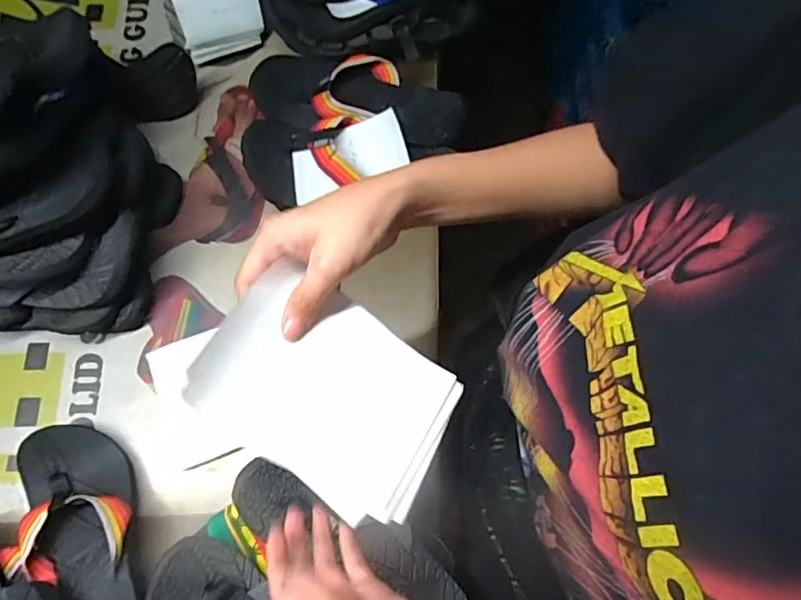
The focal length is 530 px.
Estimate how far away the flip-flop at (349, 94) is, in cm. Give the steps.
Opposite edges: (250, 78), (466, 112)
Actual size ≈ 28.2 cm
Size in the image = sqrt((466 - 250)^2 + (112 - 78)^2) = 219 px
Distance = focal length * actual size / size in the image = 530 * 28.2 / 219 = 68.2 cm
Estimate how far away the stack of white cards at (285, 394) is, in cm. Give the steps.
Opposite edges: (149, 352), (425, 474)
Actual size ≈ 19.4 cm
Size in the image = sqrt((425 - 149)^2 + (474 - 352)^2) = 302 px
Distance = focal length * actual size / size in the image = 530 * 19.4 / 302 = 34.0 cm
